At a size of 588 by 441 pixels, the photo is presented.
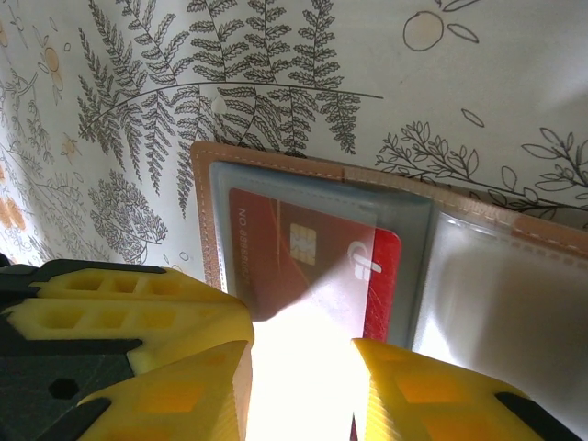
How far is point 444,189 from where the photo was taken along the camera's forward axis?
8.2 centimetres

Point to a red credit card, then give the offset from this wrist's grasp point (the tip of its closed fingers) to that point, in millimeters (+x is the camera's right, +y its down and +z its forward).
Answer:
(303, 253), offset (1, -27, 6)

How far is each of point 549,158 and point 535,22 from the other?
0.084 ft

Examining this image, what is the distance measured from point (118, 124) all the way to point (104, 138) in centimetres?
1.7

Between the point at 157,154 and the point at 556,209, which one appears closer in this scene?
the point at 556,209

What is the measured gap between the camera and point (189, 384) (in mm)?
69

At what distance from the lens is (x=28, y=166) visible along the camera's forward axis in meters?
0.244

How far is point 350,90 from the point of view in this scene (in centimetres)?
9.0

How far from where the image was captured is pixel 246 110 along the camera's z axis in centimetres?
11.3

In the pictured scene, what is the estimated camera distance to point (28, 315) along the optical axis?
9.2 centimetres

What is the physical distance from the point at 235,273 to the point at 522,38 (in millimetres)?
99

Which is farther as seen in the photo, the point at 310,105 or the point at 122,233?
the point at 122,233

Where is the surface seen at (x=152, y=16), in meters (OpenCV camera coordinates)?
(-0.050, -0.071, 0.123)

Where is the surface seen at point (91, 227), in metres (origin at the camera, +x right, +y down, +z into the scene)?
(-0.125, 0.004, 0.217)

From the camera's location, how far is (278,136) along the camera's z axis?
0.109 meters

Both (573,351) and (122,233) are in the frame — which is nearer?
(573,351)

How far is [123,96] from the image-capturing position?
5.89 inches
